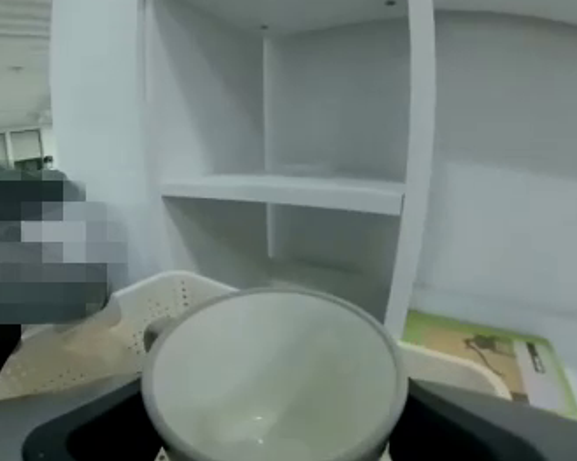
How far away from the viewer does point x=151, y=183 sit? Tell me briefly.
The depth at point x=151, y=183 is 0.287 m.
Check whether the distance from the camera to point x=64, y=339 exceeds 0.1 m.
yes
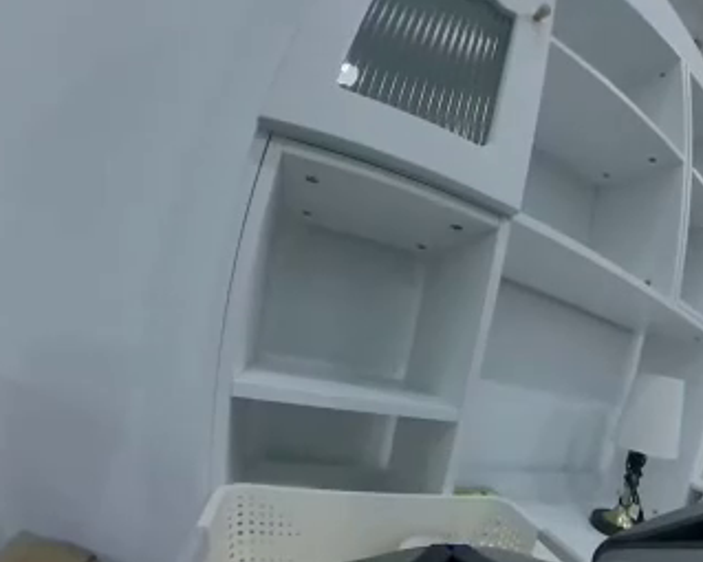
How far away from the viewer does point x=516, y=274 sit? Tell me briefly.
The depth at point x=516, y=274 is 0.602 m.
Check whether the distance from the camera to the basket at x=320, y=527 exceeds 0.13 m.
yes
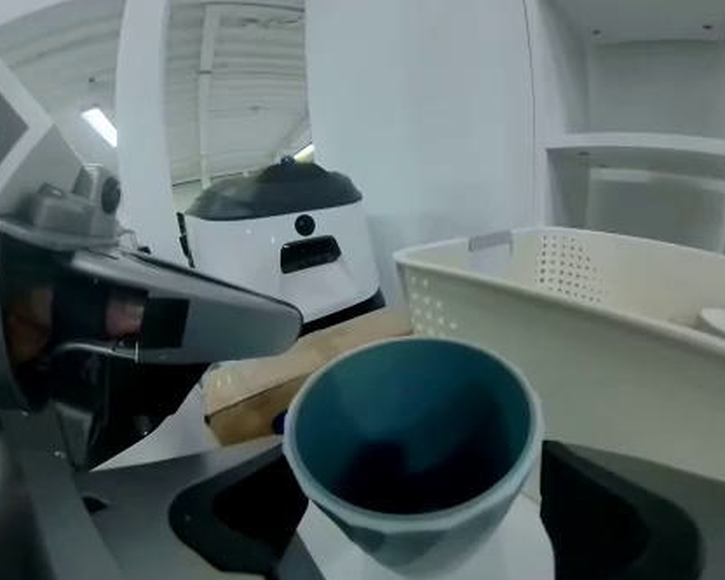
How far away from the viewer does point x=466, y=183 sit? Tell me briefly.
The depth at point x=466, y=183 is 0.643 m.
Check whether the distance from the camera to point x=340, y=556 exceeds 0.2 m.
no
